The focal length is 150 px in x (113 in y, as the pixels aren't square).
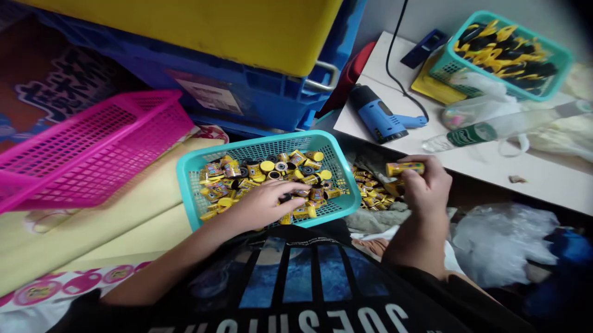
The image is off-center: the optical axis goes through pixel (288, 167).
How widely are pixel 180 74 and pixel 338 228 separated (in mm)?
576

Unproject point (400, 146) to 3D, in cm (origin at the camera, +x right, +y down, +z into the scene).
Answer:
(35.6, -8.9, 46.1)

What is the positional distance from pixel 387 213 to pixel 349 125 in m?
0.450

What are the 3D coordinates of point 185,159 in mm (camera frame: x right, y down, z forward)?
(-209, -24, 296)

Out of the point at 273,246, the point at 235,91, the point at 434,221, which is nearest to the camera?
the point at 273,246

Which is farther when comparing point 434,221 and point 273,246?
point 434,221

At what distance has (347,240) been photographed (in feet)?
1.334

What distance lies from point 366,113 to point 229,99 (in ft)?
1.185

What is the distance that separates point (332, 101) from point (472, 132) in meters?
0.537

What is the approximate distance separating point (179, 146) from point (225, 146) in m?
0.160

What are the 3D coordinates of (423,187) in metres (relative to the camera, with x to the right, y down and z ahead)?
(0.185, 0.036, 0.199)

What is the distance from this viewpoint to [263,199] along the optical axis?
0.647 ft

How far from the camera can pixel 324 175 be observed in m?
0.361

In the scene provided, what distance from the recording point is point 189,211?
0.943 feet

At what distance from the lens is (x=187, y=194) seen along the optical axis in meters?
0.290

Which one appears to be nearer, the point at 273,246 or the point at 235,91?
the point at 273,246

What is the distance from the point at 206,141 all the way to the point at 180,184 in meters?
0.185

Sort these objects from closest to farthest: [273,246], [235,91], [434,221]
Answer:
1. [273,246]
2. [434,221]
3. [235,91]

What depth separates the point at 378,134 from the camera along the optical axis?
40.5cm

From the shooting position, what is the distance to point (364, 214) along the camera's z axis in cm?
51.8

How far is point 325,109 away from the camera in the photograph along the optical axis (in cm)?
71.0

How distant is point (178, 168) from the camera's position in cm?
29.3
